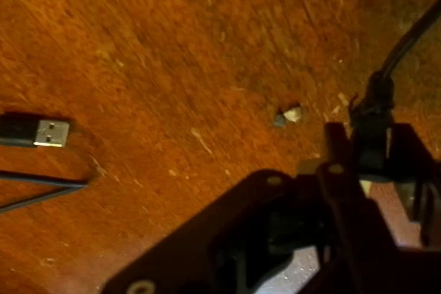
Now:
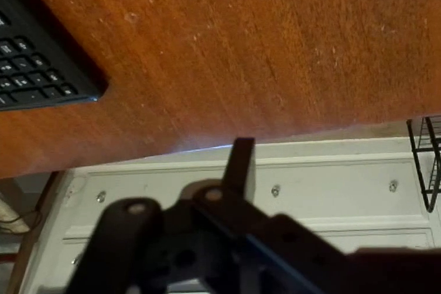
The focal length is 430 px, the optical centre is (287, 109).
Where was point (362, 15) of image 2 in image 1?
hidden
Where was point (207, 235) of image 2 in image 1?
on the gripper
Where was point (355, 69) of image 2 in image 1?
hidden
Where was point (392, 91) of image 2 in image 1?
hidden
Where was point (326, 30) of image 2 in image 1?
hidden
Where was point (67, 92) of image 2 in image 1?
out of view
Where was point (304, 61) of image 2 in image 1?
hidden
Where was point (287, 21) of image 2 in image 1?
hidden
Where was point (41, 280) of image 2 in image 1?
out of view
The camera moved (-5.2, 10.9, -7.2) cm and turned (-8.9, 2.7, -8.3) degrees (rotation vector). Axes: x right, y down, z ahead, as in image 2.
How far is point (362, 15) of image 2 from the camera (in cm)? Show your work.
Match in image 1: hidden, so can't triangulate
Depth by eye ≈ 35.8 cm
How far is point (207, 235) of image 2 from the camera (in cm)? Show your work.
Match in image 1: it moves with the camera, so can't triangulate
Depth by eye ≈ 11.1 cm
